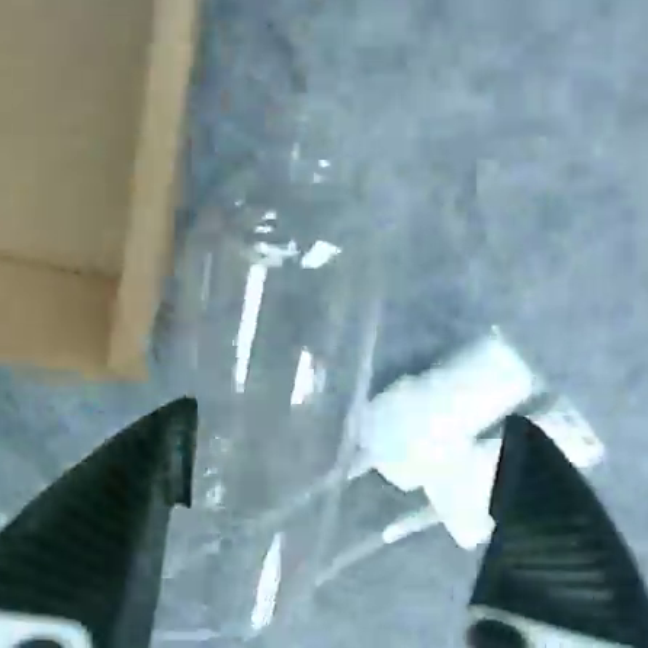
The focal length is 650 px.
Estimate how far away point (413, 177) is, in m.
0.14
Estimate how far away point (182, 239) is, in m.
0.15
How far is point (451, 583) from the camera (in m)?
0.19
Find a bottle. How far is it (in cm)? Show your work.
Pixel: (275, 295)
Edge pixels: (166, 372), (362, 400)
Span in pixels = √((362 - 166)² + (400 - 372)²) = 198 px
Actual span ≈ 5.0 cm
Depth = focal length × actual span / span in pixels = 650 × 5.0 / 198 = 16.4 cm
